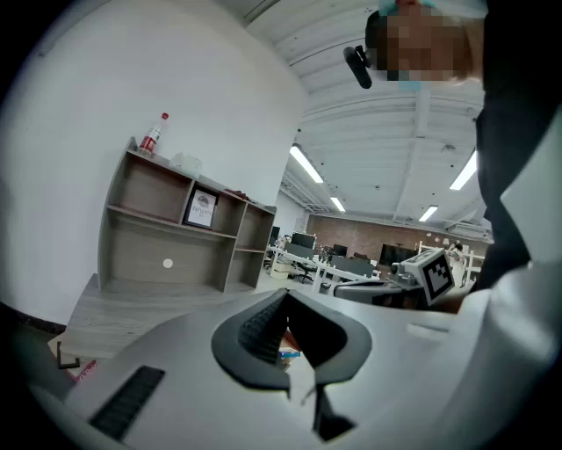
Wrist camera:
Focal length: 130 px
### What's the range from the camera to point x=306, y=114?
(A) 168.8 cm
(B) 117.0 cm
A

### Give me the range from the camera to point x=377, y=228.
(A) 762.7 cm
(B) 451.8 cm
B

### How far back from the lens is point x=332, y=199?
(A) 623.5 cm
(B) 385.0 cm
B

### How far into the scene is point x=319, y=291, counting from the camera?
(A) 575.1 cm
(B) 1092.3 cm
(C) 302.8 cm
C

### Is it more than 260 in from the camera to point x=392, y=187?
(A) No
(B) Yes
A

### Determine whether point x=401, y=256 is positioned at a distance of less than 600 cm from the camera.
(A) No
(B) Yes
B

